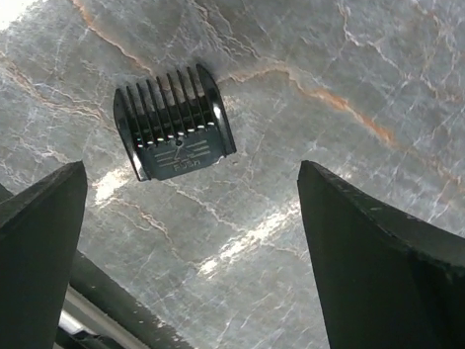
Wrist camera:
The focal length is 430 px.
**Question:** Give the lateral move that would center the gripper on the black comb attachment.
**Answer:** left 10 millimeters

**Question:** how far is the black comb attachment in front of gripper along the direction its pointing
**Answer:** roughly 43 millimeters

